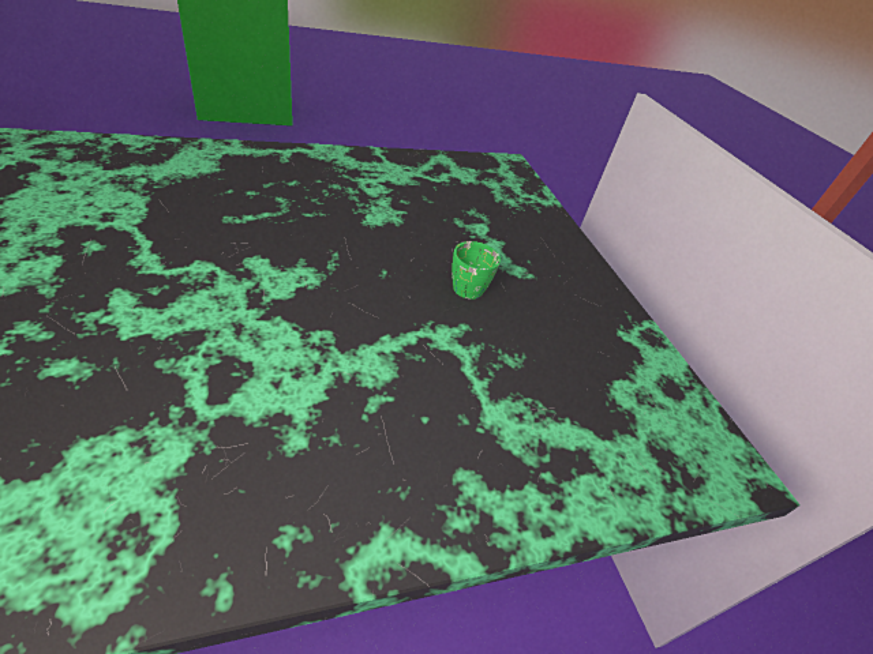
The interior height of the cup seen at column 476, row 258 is 56 mm.
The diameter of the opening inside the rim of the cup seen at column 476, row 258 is 59 mm.
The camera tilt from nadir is 47 deg.
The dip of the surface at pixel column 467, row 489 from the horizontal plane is 0 deg.
